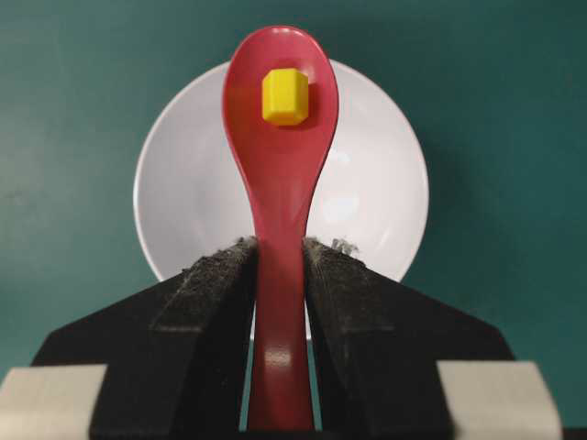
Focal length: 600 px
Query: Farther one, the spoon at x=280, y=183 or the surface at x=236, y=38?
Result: the surface at x=236, y=38
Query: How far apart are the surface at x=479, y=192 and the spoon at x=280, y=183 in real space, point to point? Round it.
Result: approx. 25 cm
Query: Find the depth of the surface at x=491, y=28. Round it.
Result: approx. 39 cm
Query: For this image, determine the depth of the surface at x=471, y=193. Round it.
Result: approx. 37 cm
